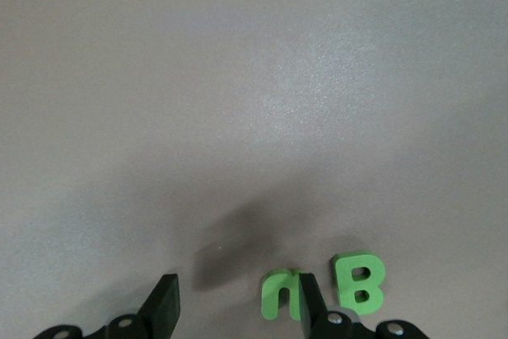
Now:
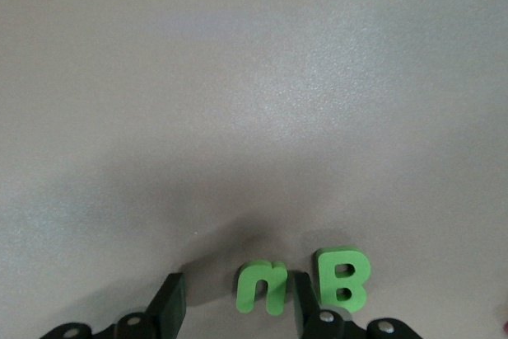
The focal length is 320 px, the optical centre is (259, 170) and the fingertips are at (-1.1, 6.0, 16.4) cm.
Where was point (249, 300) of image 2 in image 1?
[273, 307]
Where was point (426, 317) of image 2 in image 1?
[442, 313]
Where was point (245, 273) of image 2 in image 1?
[268, 282]
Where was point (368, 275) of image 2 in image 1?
[383, 276]
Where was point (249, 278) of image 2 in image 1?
[272, 286]
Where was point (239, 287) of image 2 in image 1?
[263, 295]
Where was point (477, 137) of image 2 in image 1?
[476, 139]
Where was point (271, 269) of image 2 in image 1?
[291, 277]
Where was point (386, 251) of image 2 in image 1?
[399, 253]
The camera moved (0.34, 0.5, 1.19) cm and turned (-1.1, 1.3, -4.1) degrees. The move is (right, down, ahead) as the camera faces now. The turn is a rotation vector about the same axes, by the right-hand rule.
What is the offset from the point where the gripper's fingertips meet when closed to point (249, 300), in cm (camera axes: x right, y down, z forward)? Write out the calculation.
Match in image 1: (273, 307)
Lens distortion: small
Without the rotation = (273, 307) rotated by (1.1, -1.3, 4.1) degrees = (256, 300)
Disparity in x = 256 − 249 = 7 px, too small to triangulate
Depth ≈ 15.1 cm
Right of the camera = (x − centre x) × depth ÷ focal length = (249 − 259) × 15.1 ÷ 320 = -0.5 cm
Down from the camera = (y − centre y) × depth ÷ focal length = (300 − 170) × 15.1 ÷ 320 = 6.1 cm
From the fingertips = (right, down, depth) − fingertips = (-0.5, 6.1, 15.1) − (-1.1, 6.0, 16.4) = (0.6, 0.1, -1.3) cm
Between the fingers? yes
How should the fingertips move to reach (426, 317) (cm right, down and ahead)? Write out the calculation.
Match in image 1: (442, 313)
Lens distortion: small
Without the rotation = (442, 313) rotated by (1.1, -1.3, 4.1) degrees = (421, 316)
Disparity in x = 421 − 426 = -5 px, too small to triangulate
Depth ≈ 16.0 cm
Right of the camera ≈ 8.5 cm
Down from the camera ≈ 7.4 cm
From the fingertips = (right, down, depth) − fingertips = (8.5, 7.4, 16.0) − (-1.1, 6.0, 16.4) = (9.6, 1.4, -0.4) cm
Between the fingers? no
